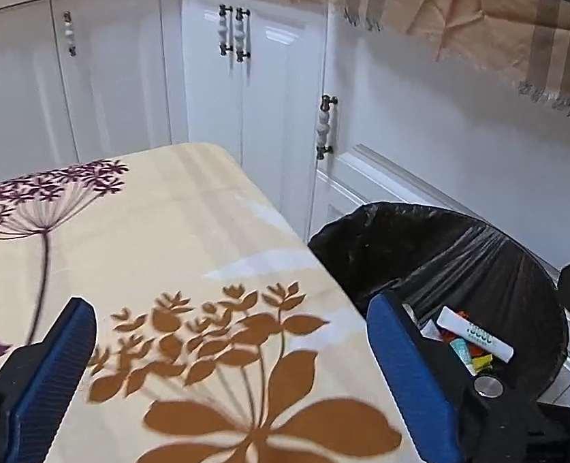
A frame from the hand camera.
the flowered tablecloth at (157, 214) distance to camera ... 31.2 cm
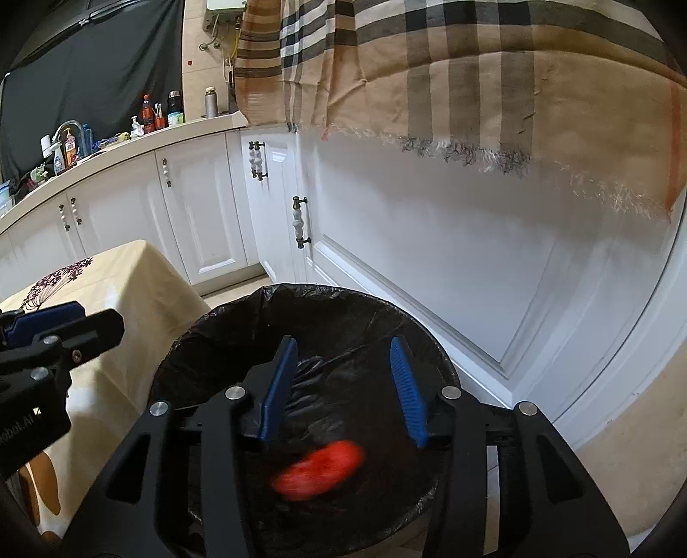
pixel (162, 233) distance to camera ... 89.4 cm
